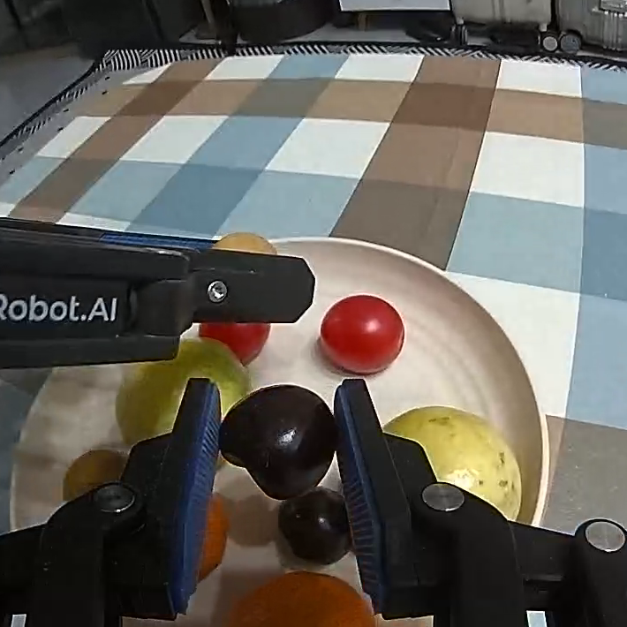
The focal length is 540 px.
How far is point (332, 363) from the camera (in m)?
0.221
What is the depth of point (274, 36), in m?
1.911
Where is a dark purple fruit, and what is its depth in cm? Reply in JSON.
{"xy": [282, 432], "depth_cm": 11.6}
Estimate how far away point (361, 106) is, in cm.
38.5
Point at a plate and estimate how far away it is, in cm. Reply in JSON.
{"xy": [458, 356], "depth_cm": 20.2}
